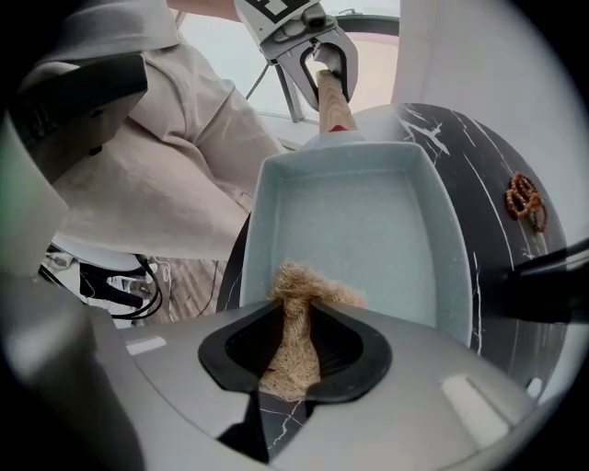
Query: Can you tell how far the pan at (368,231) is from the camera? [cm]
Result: 11.7
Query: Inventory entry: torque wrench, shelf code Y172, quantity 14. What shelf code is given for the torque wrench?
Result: The shelf code for the torque wrench is Y172.
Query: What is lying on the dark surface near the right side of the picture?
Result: A small coiled string of reddish-brown beads is lying there.
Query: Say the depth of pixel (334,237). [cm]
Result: 12.3
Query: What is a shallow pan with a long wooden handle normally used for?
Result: It is normally used for cooking food, such as frying it on a stove.
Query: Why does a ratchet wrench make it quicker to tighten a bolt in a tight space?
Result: It turns the bolt in one direction and swings back freely, so it doesn't have to be lifted off and refitted after each stroke.
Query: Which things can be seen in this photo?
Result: The photo shows a pale blue-grey pan with a wooden handle, a tan fibrous bundle, robot grippers, a string of brown beads, a dark round tabletop with white veins and someone in light clothing.
